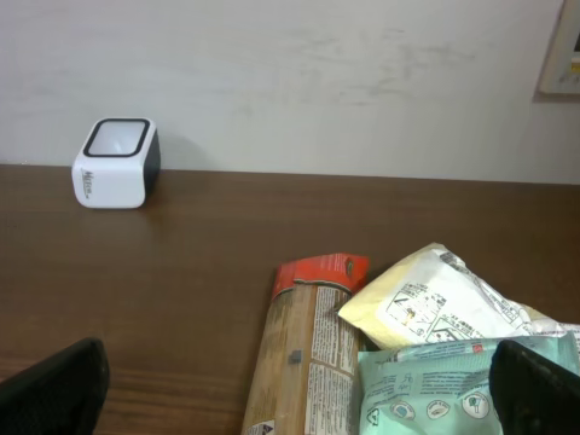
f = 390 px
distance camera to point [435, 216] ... 51.9 cm
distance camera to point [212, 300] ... 37.3 cm
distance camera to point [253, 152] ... 62.4 cm
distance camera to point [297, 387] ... 24.1 cm
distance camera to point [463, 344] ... 23.2 cm
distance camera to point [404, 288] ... 28.4 cm
